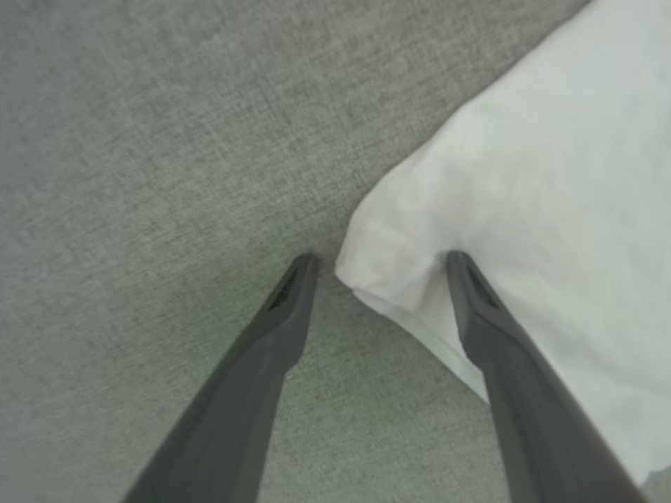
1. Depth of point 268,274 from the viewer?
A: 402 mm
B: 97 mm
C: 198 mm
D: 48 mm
B
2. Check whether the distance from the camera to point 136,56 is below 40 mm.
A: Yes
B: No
B
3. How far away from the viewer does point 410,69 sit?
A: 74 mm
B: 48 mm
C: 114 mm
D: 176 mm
A
